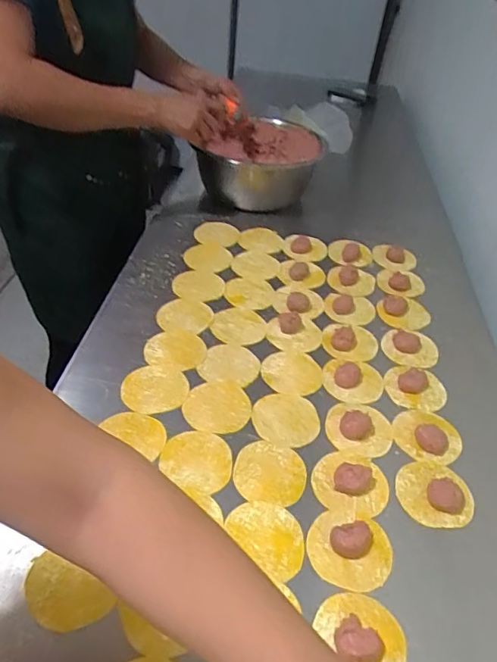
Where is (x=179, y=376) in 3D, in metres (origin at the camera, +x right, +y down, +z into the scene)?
(-0.093, 0.060, 0.655)

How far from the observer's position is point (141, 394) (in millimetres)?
624

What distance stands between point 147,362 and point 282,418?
0.200m

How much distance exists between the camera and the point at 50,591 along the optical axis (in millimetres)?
439

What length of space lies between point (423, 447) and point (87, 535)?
1.435 ft

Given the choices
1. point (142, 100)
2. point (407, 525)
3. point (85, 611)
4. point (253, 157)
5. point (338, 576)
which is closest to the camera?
point (85, 611)

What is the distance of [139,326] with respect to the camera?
0.721 metres

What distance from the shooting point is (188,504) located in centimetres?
29.1

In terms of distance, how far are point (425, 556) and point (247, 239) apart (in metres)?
0.599

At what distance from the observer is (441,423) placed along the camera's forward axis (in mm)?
618

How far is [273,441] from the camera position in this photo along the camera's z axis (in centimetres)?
58.2

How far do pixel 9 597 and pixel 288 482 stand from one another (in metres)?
0.291

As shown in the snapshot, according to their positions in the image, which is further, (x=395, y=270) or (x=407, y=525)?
(x=395, y=270)

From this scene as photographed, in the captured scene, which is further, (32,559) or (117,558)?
(32,559)

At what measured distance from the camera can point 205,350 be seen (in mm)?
698

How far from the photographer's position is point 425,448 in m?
0.587

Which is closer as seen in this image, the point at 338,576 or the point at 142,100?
the point at 338,576

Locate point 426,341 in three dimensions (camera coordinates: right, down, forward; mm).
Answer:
(263, 16, 723)

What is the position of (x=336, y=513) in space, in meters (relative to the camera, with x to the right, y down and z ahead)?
(0.093, 0.194, 0.519)

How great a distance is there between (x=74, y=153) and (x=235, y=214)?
1.059 ft

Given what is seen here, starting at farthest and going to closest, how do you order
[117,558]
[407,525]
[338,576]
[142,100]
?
[142,100] > [407,525] > [338,576] > [117,558]

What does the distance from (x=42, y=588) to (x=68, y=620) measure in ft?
0.125

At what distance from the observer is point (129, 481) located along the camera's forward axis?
271 mm
